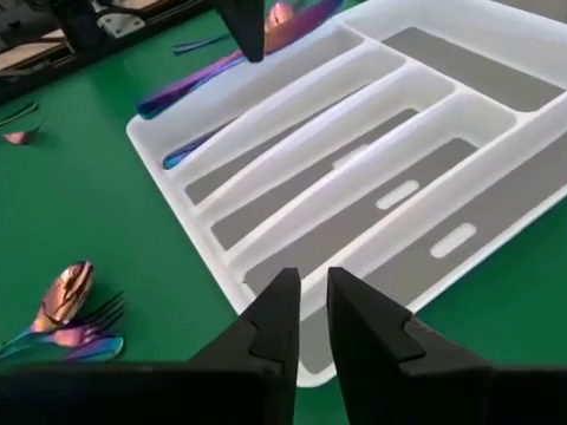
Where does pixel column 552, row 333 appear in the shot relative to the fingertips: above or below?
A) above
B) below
B) below
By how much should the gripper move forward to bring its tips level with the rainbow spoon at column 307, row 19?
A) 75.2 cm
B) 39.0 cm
B) 39.0 cm
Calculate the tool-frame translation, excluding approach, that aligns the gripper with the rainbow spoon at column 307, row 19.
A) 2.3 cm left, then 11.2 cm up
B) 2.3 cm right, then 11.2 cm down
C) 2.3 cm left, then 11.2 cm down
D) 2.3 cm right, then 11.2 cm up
D) 2.3 cm right, then 11.2 cm up
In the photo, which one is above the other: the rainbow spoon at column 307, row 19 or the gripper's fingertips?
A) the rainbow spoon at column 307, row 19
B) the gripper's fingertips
A) the rainbow spoon at column 307, row 19
